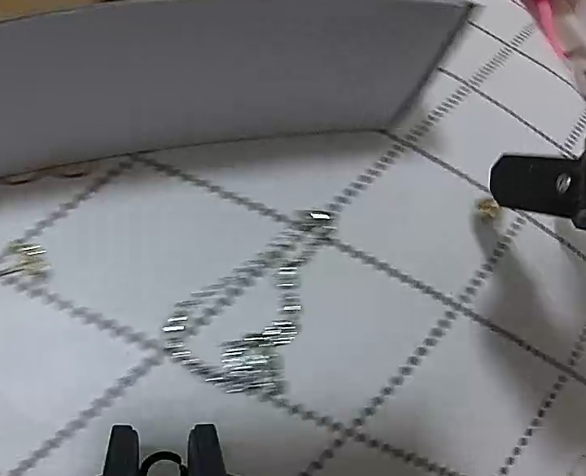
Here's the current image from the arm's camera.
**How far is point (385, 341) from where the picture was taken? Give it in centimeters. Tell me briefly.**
I'd estimate 16.4 centimeters.

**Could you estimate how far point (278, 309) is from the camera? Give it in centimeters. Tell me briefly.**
Somewhere near 15.7 centimeters.

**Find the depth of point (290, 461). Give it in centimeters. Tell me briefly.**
14.0 centimeters, roughly.

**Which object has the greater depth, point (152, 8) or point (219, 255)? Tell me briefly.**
Point (219, 255) is further.

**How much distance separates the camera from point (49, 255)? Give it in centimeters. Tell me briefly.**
About 14.3 centimeters from the camera.

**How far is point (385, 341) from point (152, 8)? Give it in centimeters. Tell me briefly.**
roughly 12.2 centimeters

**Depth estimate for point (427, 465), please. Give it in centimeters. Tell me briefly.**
Close to 15.2 centimeters.

